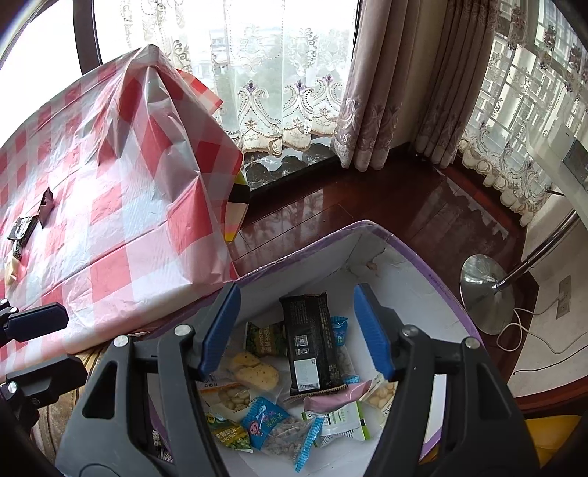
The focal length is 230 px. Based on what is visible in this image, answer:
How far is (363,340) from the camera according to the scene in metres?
0.28

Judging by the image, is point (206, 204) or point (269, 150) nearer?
point (206, 204)

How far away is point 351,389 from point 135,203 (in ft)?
1.11

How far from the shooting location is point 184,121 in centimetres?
28.4

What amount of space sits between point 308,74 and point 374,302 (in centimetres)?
96.8

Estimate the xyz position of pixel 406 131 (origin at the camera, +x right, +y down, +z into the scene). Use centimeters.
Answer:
(67.9, -60.2, 120.1)

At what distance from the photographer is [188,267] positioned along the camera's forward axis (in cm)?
17.4

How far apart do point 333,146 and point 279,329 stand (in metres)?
1.04

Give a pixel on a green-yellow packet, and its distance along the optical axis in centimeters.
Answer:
(265, 338), 25.7 centimeters

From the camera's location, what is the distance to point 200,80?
1.883ft

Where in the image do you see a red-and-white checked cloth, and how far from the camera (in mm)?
(110,183), 237 mm

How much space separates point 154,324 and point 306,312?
178 mm

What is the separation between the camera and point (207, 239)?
0.19 metres

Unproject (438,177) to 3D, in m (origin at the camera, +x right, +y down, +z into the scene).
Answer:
(1.023, -0.367, 1.391)

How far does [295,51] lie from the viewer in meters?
0.68

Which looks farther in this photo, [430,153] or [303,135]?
[430,153]

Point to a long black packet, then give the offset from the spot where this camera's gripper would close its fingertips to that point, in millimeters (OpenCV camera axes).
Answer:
(312, 345), offset (17, 103, 112)

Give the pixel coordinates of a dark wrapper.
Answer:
(46, 205)

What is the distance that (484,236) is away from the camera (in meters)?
1.11

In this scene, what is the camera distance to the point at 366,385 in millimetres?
218

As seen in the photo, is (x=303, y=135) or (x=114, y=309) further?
(x=303, y=135)
